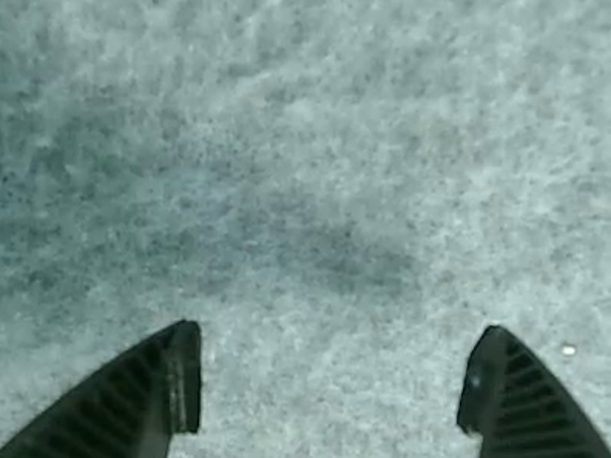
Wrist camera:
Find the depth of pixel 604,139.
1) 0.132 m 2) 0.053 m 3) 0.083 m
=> 1
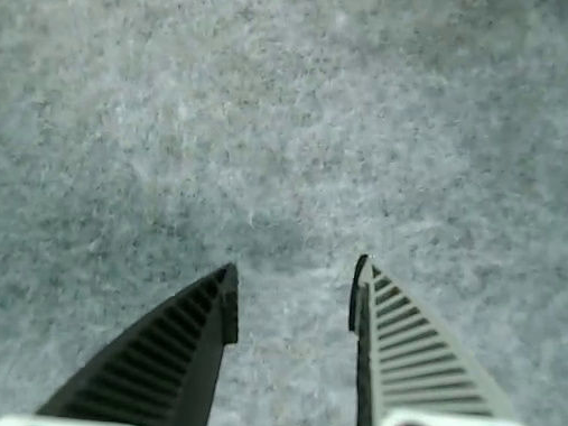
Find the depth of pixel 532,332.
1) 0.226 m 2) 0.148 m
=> 2
